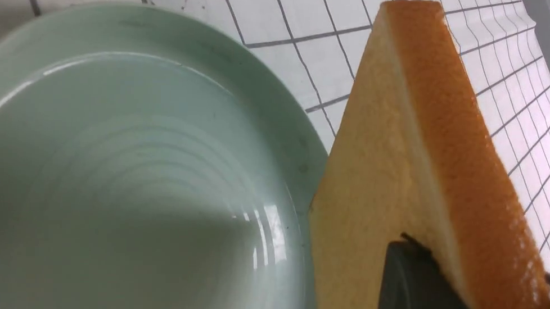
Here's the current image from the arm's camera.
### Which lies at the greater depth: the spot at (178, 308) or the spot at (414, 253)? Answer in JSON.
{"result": "spot at (178, 308)"}

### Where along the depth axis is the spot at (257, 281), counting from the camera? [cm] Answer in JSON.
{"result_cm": 22.3}

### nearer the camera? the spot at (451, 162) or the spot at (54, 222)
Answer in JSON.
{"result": "spot at (451, 162)"}

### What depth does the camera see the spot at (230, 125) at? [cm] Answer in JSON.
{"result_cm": 23.4}

